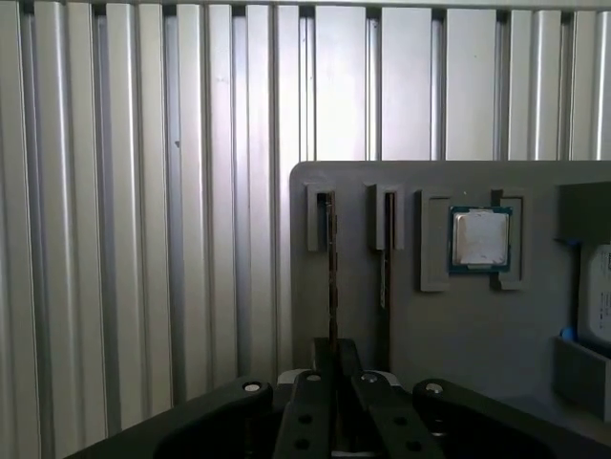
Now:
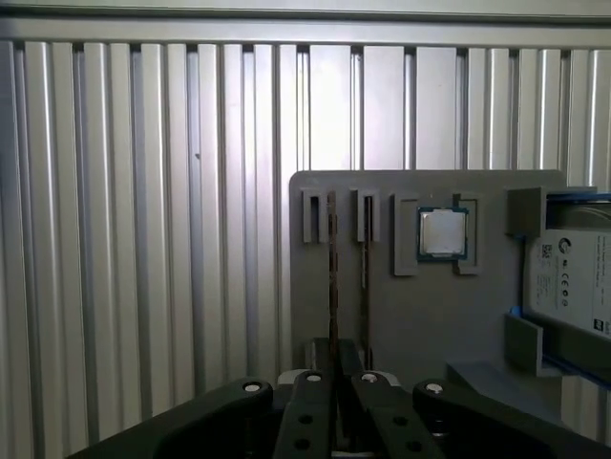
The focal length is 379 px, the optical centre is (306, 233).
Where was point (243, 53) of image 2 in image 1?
[233, 16]
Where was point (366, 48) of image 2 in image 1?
[384, 10]
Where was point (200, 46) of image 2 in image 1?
[180, 7]
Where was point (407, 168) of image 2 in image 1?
[434, 159]
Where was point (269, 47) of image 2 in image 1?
[265, 8]
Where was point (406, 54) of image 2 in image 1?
[433, 19]
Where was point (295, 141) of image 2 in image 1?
[297, 124]
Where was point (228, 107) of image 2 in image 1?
[215, 82]
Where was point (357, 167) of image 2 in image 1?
[373, 157]
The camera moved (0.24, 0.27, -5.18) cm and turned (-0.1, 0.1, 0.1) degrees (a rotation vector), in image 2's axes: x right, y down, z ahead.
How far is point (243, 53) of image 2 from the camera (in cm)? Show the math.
In image 1: (233, 16)
Lens distortion: small
Corrected for the turn = (233, 16) rotated by (0.1, -0.1, -0.1) degrees = (232, 15)
Shift in y = 15 − 53 = -38 px
Pixels from centre = 15 − 233 = -218 px
Depth = (focal length × move down − pixels from centre × move ahead) / shift = (379 × 0.27 − (-218) × (-5.18)) / (-38) = (102.33 − 1129.24) / (-38) = -1026.91 / (-38) = 27.0 cm
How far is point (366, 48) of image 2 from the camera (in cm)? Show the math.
In image 1: (384, 10)
Lens distortion: small
Corrected for the turn = (384, 10) rotated by (0.1, -0.1, -0.1) degrees = (383, 9)
Shift in y = 9 − 48 = -39 px
Pixels from centre = 9 − 233 = -224 px
Depth = (focal length × move down − pixels from centre × move ahead) / shift = (379 × 0.27 − (-224) × (-5.18)) / (-39) = (102.33 − 1160.32) / (-39) = -1057.99 / (-39) = 27.1 cm
